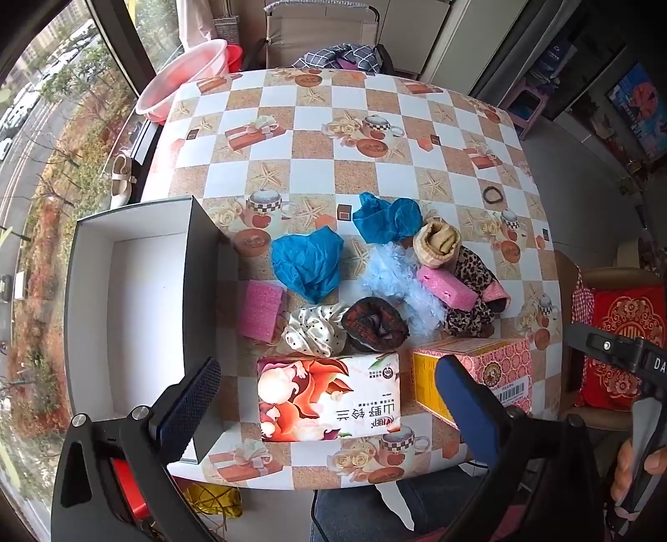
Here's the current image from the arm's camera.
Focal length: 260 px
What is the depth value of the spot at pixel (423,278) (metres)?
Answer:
~0.292 m.
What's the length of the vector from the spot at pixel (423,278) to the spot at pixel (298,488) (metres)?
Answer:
~0.331 m.
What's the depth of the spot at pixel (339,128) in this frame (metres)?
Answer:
~0.374 m.
